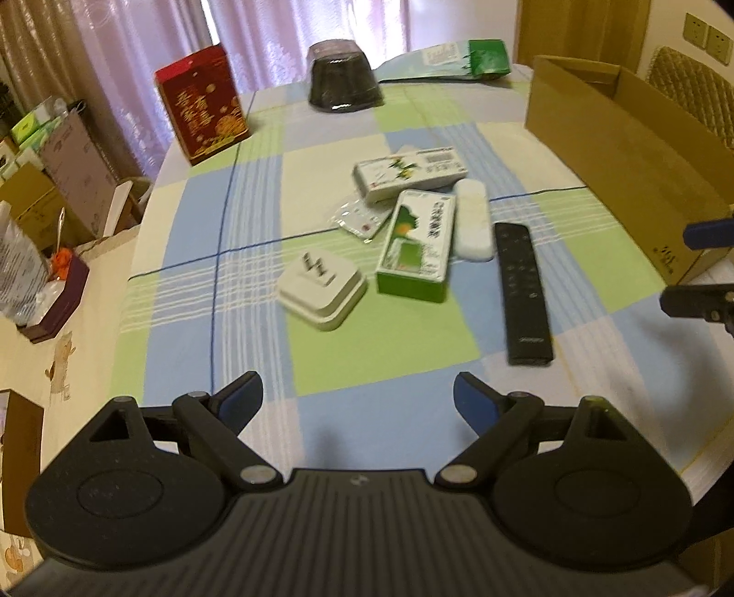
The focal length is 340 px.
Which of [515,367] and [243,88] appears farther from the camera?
[243,88]

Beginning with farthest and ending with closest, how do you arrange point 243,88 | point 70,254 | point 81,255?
point 243,88 → point 81,255 → point 70,254

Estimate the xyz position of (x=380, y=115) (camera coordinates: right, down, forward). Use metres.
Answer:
(0.033, -0.278, 0.484)

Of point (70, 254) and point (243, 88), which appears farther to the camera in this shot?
point (243, 88)

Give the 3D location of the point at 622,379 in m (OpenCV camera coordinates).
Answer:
(0.228, 0.074, 0.224)

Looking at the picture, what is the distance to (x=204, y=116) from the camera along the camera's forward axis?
409 millimetres

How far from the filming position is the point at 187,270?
1.106ft

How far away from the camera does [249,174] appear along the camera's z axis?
0.42m

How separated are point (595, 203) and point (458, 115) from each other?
254 millimetres

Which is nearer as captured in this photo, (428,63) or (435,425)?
(435,425)

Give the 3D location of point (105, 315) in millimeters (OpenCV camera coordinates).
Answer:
(-595, 53, 638)

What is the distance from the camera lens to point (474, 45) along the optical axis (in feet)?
1.68

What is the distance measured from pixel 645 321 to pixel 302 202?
39.5 cm

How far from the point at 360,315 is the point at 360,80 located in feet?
1.32

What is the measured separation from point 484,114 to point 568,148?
161 mm

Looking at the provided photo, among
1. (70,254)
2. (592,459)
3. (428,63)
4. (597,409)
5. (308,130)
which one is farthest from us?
(70,254)

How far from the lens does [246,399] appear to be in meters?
0.12

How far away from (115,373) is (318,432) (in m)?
0.22

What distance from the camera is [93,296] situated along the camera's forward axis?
678mm

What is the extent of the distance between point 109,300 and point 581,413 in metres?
0.88

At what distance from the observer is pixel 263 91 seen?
0.59 metres

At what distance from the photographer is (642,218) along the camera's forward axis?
281 mm

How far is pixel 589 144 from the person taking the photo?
32.7cm
